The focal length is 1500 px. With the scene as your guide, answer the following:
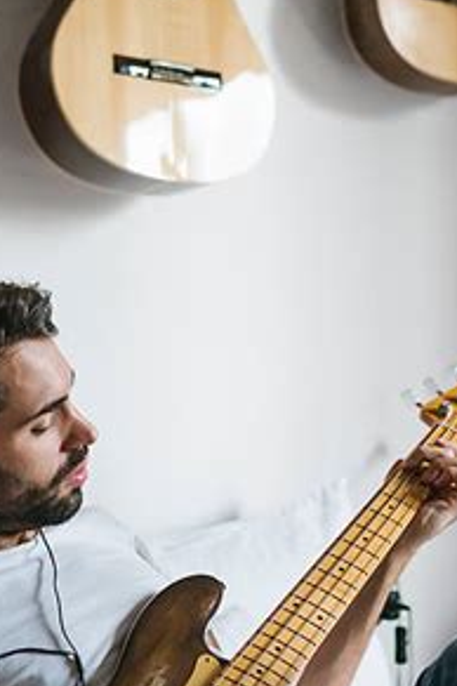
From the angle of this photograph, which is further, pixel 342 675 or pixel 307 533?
pixel 307 533

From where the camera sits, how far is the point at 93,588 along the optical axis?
4.70ft

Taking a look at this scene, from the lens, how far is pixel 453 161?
2615mm

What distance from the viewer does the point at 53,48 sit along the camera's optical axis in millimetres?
1983

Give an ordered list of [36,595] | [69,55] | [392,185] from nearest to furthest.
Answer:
[36,595] < [69,55] < [392,185]

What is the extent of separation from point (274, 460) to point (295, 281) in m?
0.29

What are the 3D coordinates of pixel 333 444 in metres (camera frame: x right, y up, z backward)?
(0.17, -0.16, -2.43)

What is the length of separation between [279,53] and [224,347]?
0.48m

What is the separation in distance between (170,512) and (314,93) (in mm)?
724

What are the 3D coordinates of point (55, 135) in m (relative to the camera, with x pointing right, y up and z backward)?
(-0.24, 0.28, -2.04)

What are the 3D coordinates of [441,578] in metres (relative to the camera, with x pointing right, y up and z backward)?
(0.36, -0.40, -2.55)

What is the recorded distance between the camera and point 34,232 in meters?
2.13

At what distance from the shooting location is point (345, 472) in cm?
243

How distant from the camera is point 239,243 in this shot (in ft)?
7.70

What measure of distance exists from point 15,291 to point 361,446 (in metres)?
1.14

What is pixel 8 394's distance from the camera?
1.40m

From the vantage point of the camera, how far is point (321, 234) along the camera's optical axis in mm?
2442

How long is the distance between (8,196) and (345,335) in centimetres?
64

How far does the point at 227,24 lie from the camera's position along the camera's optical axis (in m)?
2.17

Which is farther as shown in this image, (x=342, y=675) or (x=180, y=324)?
(x=180, y=324)

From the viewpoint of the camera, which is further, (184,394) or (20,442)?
(184,394)

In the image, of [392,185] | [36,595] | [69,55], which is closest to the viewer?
[36,595]

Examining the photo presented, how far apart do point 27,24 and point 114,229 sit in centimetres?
32
